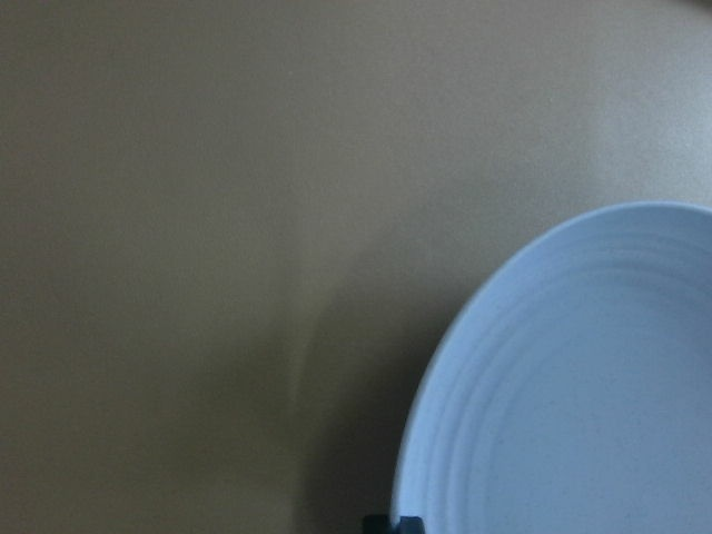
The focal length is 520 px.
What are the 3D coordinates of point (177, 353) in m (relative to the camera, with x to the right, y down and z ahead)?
(-0.061, 0.028, 0.175)

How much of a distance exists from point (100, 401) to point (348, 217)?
10.7 centimetres

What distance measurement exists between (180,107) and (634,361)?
21.0 centimetres

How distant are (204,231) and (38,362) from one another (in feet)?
0.216

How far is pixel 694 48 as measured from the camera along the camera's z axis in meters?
0.277

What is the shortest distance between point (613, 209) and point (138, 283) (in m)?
0.176

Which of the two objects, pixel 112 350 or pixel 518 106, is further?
pixel 518 106

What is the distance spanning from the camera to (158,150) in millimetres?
182

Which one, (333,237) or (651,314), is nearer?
(333,237)

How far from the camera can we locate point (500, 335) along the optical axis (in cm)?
19.9

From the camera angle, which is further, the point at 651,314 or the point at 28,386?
the point at 651,314

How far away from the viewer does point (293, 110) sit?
200 mm

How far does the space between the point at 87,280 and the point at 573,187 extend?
20.4cm

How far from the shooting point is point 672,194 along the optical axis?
258 mm

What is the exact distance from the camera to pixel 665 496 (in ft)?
0.716

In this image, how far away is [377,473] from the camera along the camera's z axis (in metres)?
0.192

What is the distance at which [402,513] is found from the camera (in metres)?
0.172

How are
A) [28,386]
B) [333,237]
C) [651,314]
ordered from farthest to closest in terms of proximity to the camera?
[651,314] > [333,237] > [28,386]

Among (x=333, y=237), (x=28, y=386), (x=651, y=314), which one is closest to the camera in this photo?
(x=28, y=386)

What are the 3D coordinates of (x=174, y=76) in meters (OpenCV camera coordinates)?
(-0.066, -0.070, 0.187)

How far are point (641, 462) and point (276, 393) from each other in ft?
0.514

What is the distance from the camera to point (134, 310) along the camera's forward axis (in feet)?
0.566

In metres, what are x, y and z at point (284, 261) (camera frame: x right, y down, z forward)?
(-0.027, -0.003, 0.191)
